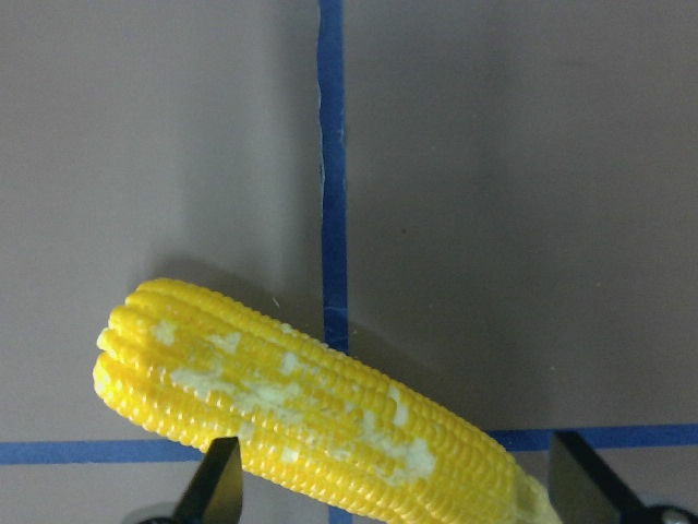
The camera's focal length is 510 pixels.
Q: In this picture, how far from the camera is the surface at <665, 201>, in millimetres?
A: 205 millimetres
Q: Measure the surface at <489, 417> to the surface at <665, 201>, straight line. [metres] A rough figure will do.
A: 0.11 metres
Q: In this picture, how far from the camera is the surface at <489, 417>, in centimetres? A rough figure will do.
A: 22 centimetres
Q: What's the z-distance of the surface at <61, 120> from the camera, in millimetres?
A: 196 millimetres
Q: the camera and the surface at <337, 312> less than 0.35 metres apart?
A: yes
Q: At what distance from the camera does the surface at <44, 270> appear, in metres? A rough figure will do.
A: 0.20 metres
